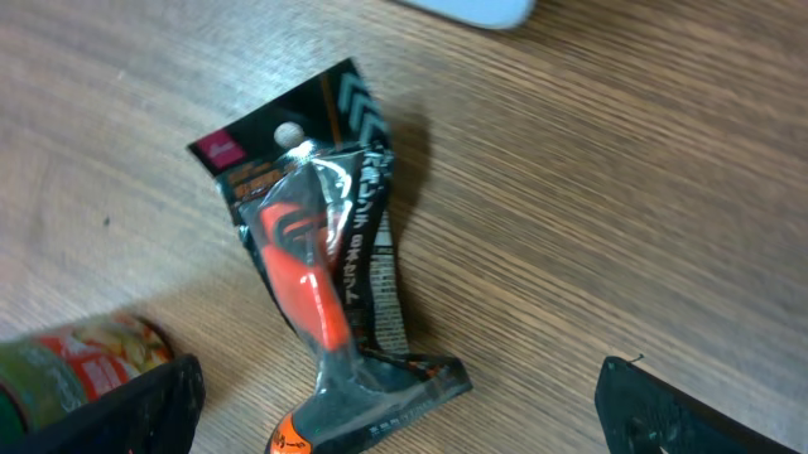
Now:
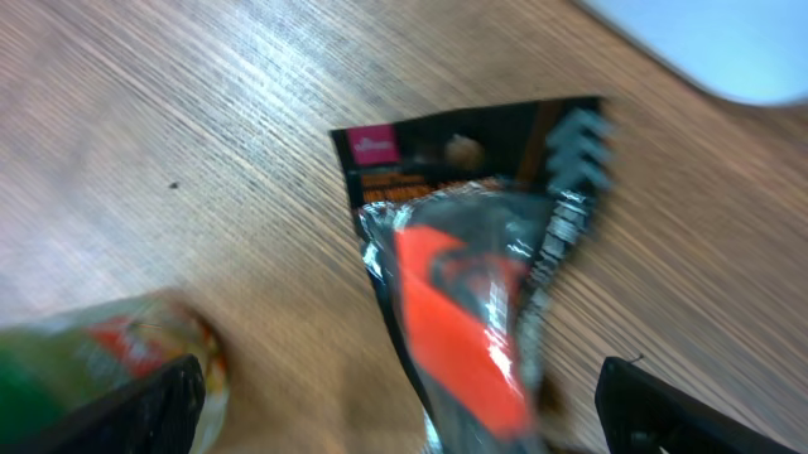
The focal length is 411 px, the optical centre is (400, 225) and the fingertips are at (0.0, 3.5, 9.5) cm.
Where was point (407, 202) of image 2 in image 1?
[267, 187]
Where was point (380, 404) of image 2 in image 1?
[291, 358]
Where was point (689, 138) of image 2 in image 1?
[482, 69]
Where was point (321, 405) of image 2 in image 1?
[247, 369]
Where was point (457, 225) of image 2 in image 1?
[291, 194]
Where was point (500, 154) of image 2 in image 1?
[313, 128]
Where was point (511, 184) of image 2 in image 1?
[333, 151]
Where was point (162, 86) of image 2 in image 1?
[83, 147]
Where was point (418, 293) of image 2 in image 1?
[271, 254]
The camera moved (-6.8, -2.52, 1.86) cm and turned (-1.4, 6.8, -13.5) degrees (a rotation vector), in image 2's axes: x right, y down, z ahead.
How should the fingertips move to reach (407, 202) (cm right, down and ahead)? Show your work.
Same point in image 1: (267, 187)
Lens distortion: small
With the camera's turn undone = (267, 187) rotated by (1.4, -6.8, 13.5) degrees = (225, 138)
Disparity in x = 225 − 407 = -182 px
Pixels from centre = 225 − 400 = -175 px
Depth = (focal length × move right − pixels from centre × move ahead) ÷ disparity = (411 × (-6.8) − (-175) × 1.86) ÷ (-182) = (-2794.8 − (-325.5)) ÷ (-182) = -2469.3 ÷ (-182) = 13.6 cm
Right of the camera = (x − centre x) × depth ÷ focal length = (407 − 400) × 13.6 ÷ 411 = 0.2 cm
Down from the camera = (y − centre y) × depth ÷ focal length = (202 − 225) × 13.6 ÷ 411 = -0.8 cm
From the fingertips = (right, down, depth) − fingertips = (0.2, -0.8, 13.6) − (0.0, 3.5, 9.5) = (0.2, -4.3, 4.1) cm
Between the fingers? no
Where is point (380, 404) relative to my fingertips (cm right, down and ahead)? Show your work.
Same point in image 1: (291, 358)
Lens distortion: small
With the camera's turn undone = (291, 358) rotated by (1.4, -6.8, 13.5) degrees = (210, 317)
Disparity in x = 210 − 380 = -170 px
Pixels from centre = 210 − 400 = -190 px
Depth = (focal length × move right − pixels from centre × move ahead) ÷ disparity = (411 × (-6.8) − (-190) × 1.86) ÷ (-170) = (-2794.8 − (-353.4)) ÷ (-170) = -2441.4 ÷ (-170) = 14.4 cm
Right of the camera = (x − centre x) × depth ÷ focal length = (380 − 400) × 14.4 ÷ 411 = -0.7 cm
Down from the camera = (y − centre y) × depth ÷ focal length = (404 − 225) × 14.4 ÷ 411 = 6.3 cm
From the fingertips = (right, down, depth) − fingertips = (-0.7, 6.3, 14.4) − (0.0, 3.5, 9.5) = (-0.7, 2.8, 4.9) cm
Between the fingers? no
